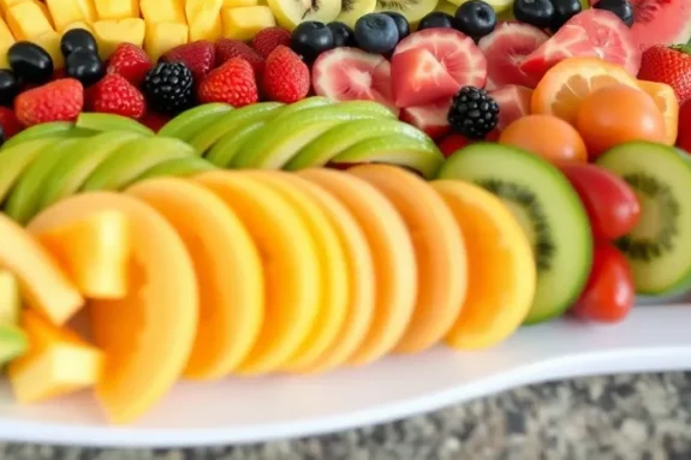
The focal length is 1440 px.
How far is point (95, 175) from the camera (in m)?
0.79
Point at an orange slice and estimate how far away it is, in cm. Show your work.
Pixel: (213, 272)
Endpoints: (185, 181), (239, 363)
Apparent span = sqrt((239 - 185)**2 + (363 - 181)**2) = 190 px
Real span ~ 9.7 cm
Depth = focal length * real span / apparent span = 1440 * 9.7 / 190 = 73.5 cm
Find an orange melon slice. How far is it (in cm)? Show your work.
Pixel: (143, 310)
Endpoints: (121, 195), (152, 406)
Apparent span = sqrt((152 - 121)**2 + (406 - 195)**2) = 213 px
Real span ~ 10.8 cm
Depth = focal length * real span / apparent span = 1440 * 10.8 / 213 = 73.0 cm
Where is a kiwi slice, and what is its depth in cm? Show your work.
Pixel: (536, 216)
Endpoints: (482, 143), (581, 291)
Apparent span = sqrt((581 - 482)**2 + (291 - 143)**2) = 178 px
Real span ~ 9.7 cm
Depth = focal length * real span / apparent span = 1440 * 9.7 / 178 = 78.5 cm
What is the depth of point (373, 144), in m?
0.82
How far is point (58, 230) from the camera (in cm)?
74.2
